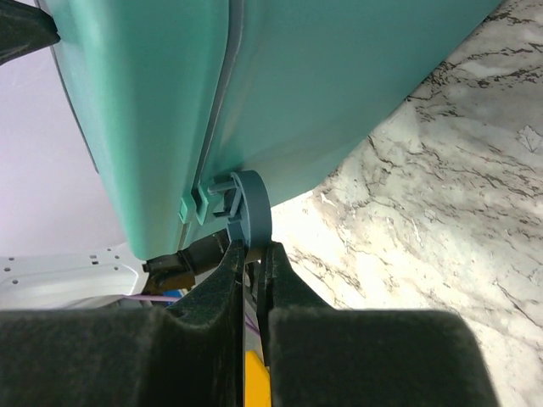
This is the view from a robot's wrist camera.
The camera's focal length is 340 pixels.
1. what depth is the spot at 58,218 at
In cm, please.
That's 69.0 cm.
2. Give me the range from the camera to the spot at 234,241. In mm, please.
Roughly 139 mm.
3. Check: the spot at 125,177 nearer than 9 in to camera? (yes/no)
yes
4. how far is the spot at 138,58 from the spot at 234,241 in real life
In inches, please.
Looks like 3.4 in.
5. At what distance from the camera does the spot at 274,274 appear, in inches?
It's about 3.9 in away.
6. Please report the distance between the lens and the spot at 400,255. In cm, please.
23.1 cm, roughly.
